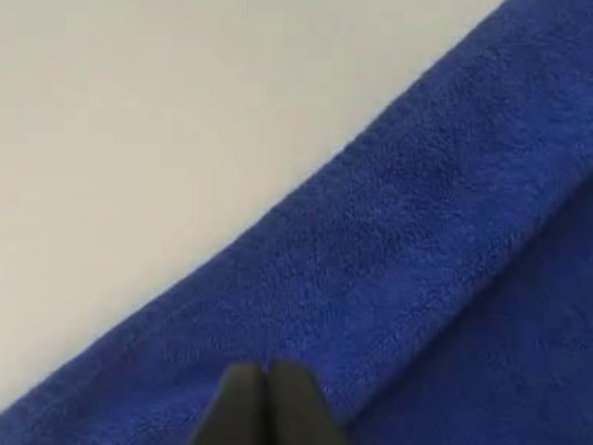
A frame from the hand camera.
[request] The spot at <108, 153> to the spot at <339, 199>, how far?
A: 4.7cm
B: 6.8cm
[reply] B
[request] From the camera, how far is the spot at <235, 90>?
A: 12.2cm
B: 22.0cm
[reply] B
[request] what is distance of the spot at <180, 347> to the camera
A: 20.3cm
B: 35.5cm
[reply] A
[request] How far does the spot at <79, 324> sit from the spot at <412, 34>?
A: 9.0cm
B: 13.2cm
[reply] B
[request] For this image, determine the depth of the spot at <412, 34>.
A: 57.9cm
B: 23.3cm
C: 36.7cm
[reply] B
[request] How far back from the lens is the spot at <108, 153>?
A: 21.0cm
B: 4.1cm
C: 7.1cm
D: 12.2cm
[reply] A
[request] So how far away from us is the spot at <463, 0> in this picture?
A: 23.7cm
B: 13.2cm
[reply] A
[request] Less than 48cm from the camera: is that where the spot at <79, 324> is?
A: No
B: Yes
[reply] B
